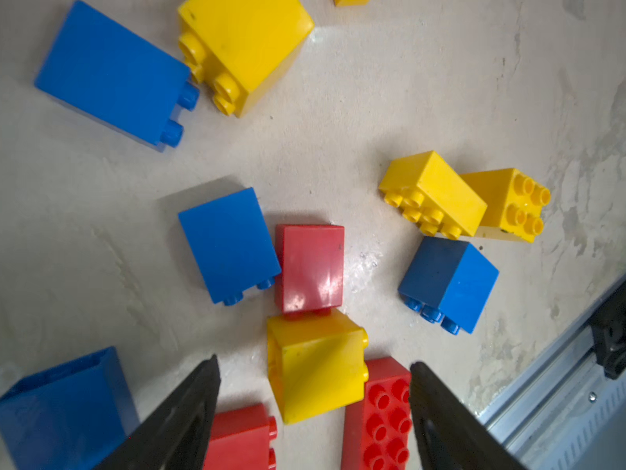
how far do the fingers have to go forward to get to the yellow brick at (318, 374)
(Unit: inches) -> 0.5 in
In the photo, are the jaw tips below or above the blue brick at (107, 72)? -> below
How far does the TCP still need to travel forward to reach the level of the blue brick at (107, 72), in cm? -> 4.5 cm
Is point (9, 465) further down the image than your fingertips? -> yes
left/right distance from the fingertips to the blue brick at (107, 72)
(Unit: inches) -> 2.8 in left
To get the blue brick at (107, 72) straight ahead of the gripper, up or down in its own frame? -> up
